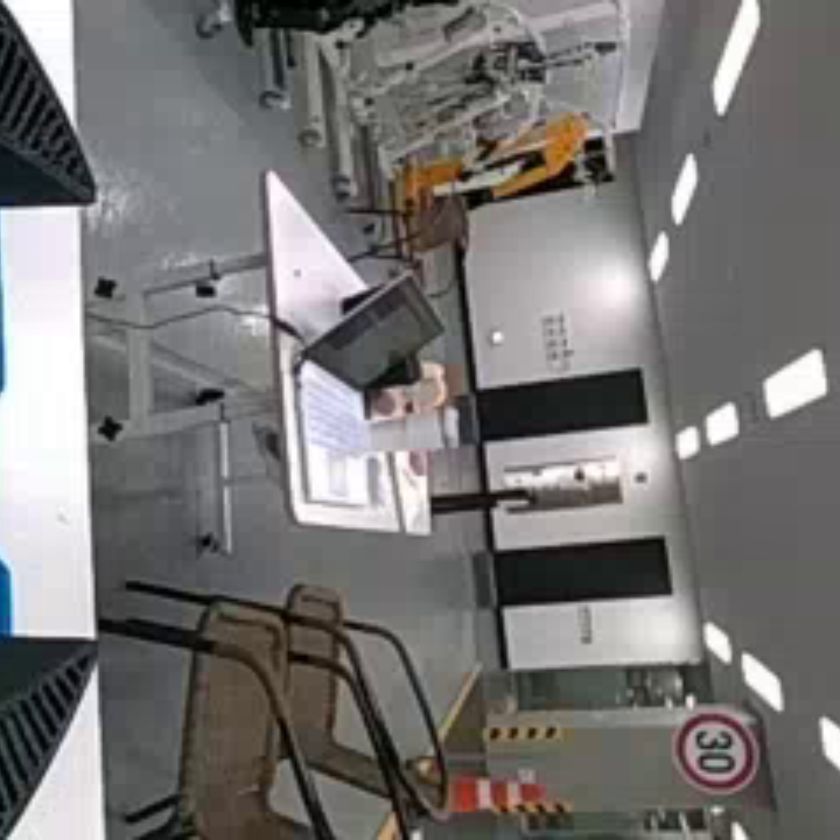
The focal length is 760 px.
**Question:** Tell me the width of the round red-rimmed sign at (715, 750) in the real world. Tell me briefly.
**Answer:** About 0.45 m.

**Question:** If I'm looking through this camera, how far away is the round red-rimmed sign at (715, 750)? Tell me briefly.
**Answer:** It's roughly 4.35 m from the lens.

